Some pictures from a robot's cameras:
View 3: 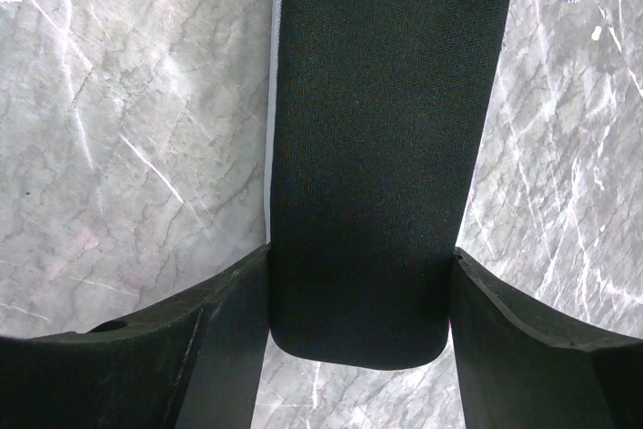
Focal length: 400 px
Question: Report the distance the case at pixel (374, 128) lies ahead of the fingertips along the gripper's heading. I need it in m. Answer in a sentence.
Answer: I'd say 0.012 m.

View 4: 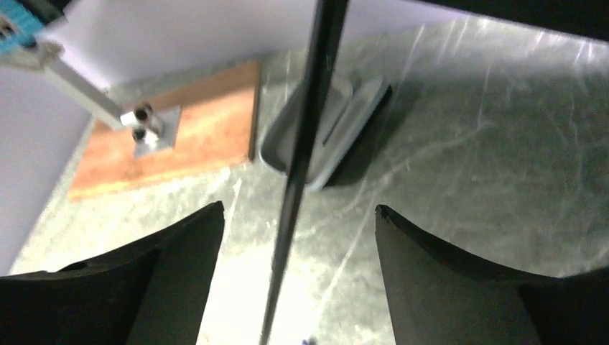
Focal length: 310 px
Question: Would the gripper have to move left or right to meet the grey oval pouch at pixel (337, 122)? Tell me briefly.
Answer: My answer: right.

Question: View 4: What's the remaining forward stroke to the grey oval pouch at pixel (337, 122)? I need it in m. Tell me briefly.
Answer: Close to 0.270 m.

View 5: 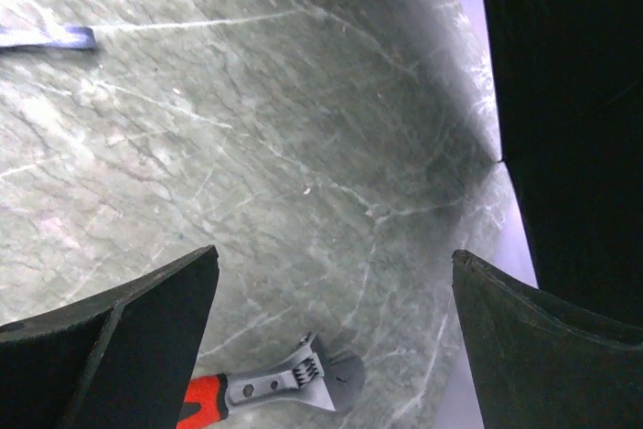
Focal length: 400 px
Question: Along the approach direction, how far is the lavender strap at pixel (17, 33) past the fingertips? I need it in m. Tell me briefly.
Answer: About 0.144 m along the axis.

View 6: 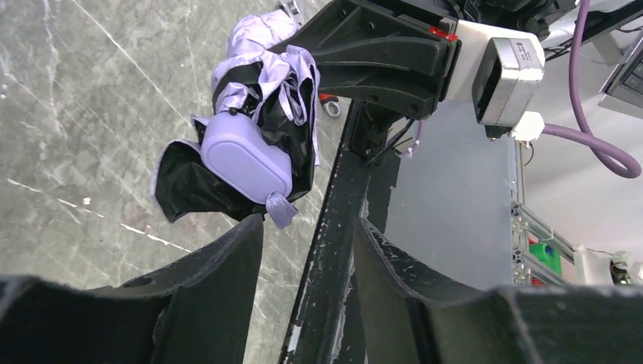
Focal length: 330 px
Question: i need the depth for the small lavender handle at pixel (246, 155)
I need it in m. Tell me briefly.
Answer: Depth: 0.159 m.

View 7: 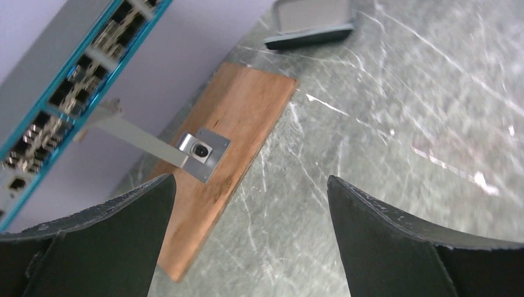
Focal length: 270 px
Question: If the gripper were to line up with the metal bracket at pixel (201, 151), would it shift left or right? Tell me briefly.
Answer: Left, that's it.

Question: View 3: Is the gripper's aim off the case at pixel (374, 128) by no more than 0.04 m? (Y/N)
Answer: N

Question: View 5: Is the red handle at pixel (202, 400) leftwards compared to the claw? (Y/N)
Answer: Y

